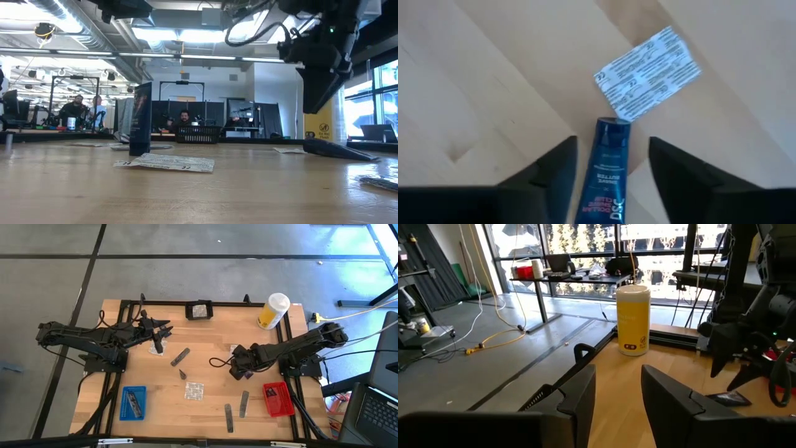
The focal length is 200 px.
Operator: camera to point (512, 99) distance pls
Robot: Approximately 7.0 inches
Operator: Which one is farther, camera-wise: the dark tube at pixel (606, 168) or point (533, 165)?
Robot: The dark tube at pixel (606, 168)
Operator: If I'm looking through this camera, how far away is point (490, 116)?
Robot: Approximately 7.0 inches
Operator: Nearer to camera: point (527, 105), or point (567, 155)?
Robot: Point (567, 155)
Operator: I'd like the distance from the camera to point (510, 25).
Robot: Approximately 7.0 inches
